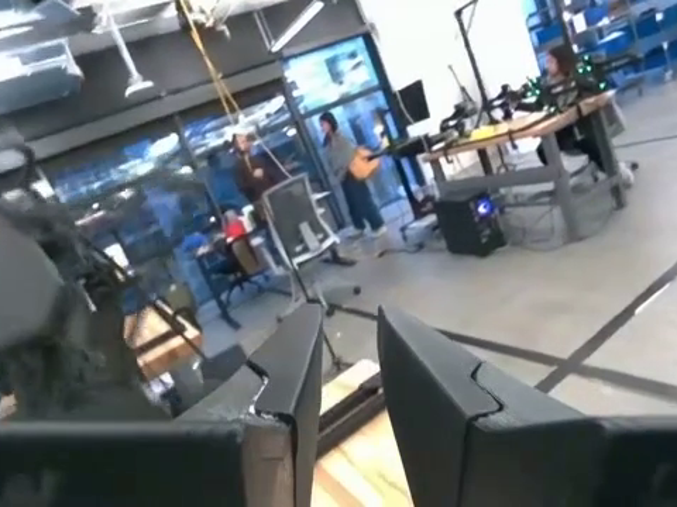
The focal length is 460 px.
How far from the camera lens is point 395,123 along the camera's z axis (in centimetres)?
512.7

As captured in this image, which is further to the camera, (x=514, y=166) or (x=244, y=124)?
(x=244, y=124)

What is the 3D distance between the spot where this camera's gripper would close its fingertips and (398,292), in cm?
358.7

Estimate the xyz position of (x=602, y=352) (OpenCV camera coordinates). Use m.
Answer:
(1.150, 0.433, 2.060)

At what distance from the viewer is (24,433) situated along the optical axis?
0.033 m

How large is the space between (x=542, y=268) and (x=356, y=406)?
2617 millimetres

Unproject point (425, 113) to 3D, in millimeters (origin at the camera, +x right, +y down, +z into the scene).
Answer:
(817, -1332, 4404)

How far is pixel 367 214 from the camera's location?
4.883 m

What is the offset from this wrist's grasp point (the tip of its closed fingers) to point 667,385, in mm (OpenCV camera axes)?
(1217, 473, 1656)

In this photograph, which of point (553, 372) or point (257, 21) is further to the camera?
point (257, 21)

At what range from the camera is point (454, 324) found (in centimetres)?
284.2

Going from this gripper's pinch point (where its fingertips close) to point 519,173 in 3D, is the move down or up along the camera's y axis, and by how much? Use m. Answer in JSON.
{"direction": "up", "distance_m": 0.595}

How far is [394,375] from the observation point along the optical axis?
94mm

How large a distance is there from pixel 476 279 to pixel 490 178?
0.829 meters

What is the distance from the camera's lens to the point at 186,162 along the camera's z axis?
4.575 m

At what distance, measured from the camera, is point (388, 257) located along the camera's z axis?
4560mm

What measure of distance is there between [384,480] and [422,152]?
4.088m

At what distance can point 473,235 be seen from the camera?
3700 millimetres

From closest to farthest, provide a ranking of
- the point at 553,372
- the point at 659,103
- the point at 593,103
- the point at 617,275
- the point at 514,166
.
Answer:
1. the point at 553,372
2. the point at 617,275
3. the point at 593,103
4. the point at 514,166
5. the point at 659,103

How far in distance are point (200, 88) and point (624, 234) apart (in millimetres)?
3889

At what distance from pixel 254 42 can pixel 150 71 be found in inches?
43.37

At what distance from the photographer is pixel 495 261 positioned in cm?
349.5

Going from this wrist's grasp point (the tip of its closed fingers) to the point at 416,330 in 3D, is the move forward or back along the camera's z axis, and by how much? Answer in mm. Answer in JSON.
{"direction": "back", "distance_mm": 18}

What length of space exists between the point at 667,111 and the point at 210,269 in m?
5.273

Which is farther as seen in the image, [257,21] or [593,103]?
[257,21]

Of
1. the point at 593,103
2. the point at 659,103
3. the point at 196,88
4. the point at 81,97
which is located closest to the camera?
the point at 593,103

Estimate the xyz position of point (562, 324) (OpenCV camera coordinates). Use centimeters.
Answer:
(114.3, 36.5, 241.7)
